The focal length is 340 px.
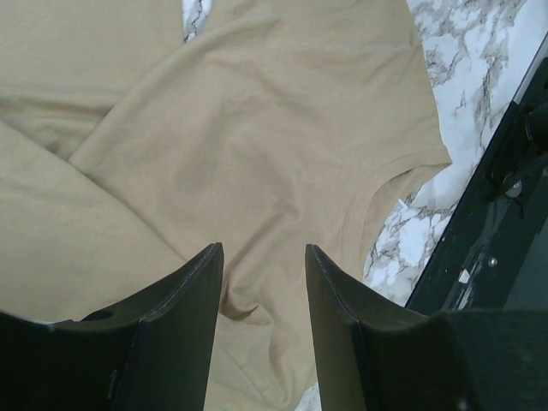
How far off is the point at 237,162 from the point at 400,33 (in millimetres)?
236

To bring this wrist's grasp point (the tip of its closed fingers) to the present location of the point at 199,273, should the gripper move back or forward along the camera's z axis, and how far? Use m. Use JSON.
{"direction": "back", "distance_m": 0.044}

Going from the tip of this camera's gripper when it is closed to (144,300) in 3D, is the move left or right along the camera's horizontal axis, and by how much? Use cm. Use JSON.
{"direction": "left", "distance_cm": 2.7}

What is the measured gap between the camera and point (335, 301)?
83mm

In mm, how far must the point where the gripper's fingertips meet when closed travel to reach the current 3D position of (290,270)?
190

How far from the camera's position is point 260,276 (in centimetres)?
32.4

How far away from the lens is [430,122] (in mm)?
383

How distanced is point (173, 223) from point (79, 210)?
77mm

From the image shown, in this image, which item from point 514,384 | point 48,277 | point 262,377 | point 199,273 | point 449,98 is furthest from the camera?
point 449,98

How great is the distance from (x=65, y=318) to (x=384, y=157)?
0.340 meters

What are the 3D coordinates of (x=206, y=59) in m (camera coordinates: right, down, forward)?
(-0.064, -0.139, 0.310)

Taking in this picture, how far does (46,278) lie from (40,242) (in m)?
0.030

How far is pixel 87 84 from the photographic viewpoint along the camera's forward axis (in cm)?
28.1

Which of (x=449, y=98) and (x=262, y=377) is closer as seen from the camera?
(x=262, y=377)

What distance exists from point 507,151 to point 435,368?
47.2 cm

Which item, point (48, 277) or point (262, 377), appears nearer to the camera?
point (48, 277)

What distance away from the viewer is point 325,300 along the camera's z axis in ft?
0.290

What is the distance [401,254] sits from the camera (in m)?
0.372

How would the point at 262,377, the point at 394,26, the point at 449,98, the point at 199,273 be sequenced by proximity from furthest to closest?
1. the point at 449,98
2. the point at 394,26
3. the point at 262,377
4. the point at 199,273

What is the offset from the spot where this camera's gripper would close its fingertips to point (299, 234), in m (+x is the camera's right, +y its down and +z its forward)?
(0.029, 0.006, 0.187)

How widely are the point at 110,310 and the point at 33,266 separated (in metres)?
0.248

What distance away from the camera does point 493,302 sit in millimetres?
406

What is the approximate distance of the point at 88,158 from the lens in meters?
0.280

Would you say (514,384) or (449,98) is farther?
(449,98)

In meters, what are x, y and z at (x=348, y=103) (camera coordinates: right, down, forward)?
(0.076, -0.112, 0.352)

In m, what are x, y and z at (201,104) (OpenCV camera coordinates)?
(-0.069, -0.097, 0.309)

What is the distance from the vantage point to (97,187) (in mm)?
282
